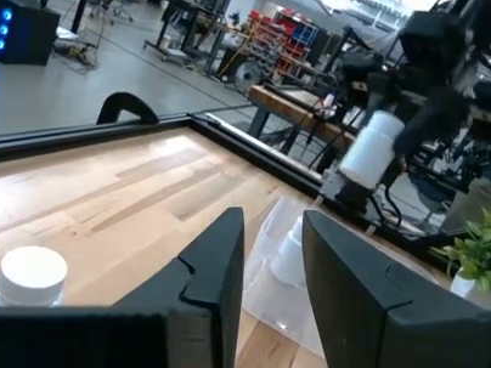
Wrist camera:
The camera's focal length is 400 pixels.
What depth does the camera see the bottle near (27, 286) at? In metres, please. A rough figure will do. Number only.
0.22
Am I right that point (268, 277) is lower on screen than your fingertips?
yes
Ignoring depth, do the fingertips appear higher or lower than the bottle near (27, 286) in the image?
higher
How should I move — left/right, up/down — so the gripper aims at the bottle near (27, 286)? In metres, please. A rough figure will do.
left 0.13, down 0.09
